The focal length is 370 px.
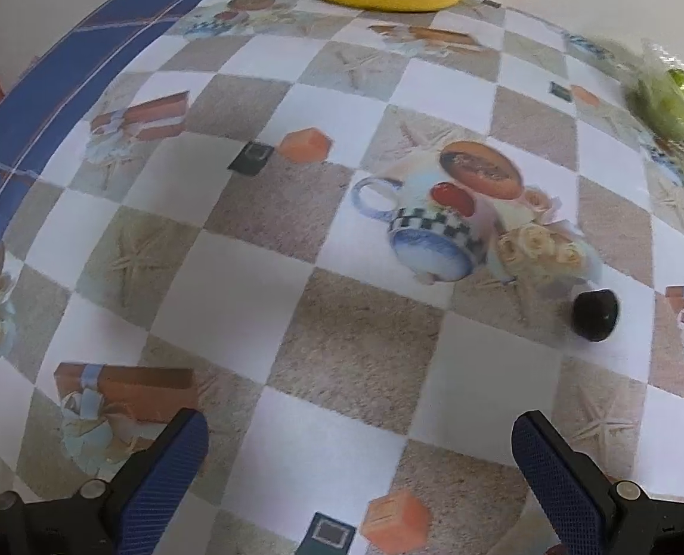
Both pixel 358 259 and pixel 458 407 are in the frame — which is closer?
pixel 458 407

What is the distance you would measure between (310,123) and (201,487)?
208 millimetres

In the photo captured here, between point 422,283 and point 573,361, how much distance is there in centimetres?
8.9

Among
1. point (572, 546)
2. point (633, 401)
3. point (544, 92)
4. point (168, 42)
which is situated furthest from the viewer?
point (168, 42)

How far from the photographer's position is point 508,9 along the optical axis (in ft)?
0.974

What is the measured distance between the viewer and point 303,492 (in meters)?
0.136

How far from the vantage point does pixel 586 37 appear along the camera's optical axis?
28.6 centimetres

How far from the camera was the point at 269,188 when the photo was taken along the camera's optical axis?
19.4 centimetres

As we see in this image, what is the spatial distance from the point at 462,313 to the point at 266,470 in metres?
0.115

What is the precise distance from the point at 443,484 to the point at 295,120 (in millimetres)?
216

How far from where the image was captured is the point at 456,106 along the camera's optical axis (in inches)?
8.59

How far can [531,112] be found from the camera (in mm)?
219

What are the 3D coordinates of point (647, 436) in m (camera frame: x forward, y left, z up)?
(0.136, -0.170, -0.085)

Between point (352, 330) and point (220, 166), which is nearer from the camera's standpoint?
point (352, 330)

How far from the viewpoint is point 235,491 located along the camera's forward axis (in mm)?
135

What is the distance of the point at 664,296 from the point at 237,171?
276mm

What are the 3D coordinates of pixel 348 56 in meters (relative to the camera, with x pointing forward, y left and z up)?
(0.240, -0.003, 0.167)

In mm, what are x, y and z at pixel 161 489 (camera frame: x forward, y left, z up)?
(72, 46, -52)

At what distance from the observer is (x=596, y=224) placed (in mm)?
185

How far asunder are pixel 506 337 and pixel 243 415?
12.8cm

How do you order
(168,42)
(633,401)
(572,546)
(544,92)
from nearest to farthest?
(572,546) → (633,401) → (544,92) → (168,42)

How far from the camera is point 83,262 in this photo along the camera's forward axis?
7.12 inches

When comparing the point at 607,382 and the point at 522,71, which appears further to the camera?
the point at 522,71
